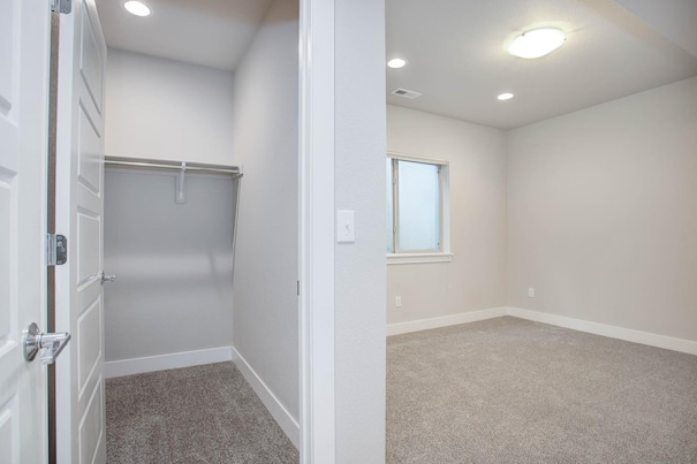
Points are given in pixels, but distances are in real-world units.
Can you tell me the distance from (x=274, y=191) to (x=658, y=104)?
3928mm

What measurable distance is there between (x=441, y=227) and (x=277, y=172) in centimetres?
294

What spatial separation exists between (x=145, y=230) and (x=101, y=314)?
4.57ft

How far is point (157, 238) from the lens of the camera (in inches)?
117

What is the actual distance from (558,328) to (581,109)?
2566mm

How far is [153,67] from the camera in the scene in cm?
294

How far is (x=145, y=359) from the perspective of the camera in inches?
114

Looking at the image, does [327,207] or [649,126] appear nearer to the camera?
[327,207]

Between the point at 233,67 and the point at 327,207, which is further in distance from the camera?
the point at 233,67

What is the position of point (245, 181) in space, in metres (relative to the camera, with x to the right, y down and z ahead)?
(-0.80, -0.39, 2.79)

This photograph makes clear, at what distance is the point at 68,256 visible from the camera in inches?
42.3

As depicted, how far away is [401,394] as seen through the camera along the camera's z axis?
8.28 feet

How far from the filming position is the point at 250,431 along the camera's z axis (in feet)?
6.64

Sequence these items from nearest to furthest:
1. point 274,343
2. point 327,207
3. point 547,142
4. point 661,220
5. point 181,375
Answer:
point 327,207 < point 274,343 < point 181,375 < point 661,220 < point 547,142

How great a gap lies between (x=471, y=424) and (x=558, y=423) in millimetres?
512

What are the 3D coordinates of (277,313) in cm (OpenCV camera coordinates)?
(-43, 49, 214)

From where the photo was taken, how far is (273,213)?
2218 mm

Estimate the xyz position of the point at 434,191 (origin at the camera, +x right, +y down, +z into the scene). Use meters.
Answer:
(1.10, -0.51, 4.62)

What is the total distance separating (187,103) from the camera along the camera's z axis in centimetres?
307

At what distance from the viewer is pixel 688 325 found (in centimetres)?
341

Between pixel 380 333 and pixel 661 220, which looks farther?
pixel 661 220

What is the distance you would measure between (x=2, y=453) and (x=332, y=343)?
0.90 m

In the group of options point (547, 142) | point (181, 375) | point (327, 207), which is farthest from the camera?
point (547, 142)
